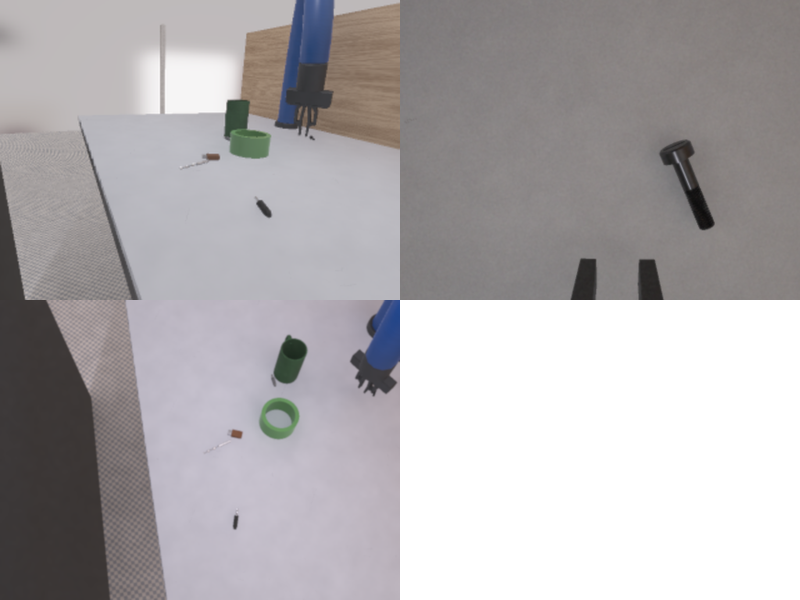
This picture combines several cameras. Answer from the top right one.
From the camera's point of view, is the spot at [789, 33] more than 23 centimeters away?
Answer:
No.
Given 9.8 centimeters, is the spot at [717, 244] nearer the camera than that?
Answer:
No.
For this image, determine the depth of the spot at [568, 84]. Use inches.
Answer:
4.8 inches.
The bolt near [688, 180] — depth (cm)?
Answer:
11.6 centimeters.
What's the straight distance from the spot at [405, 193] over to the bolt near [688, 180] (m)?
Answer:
0.104 meters.
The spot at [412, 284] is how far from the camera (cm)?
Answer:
14.1 centimeters.
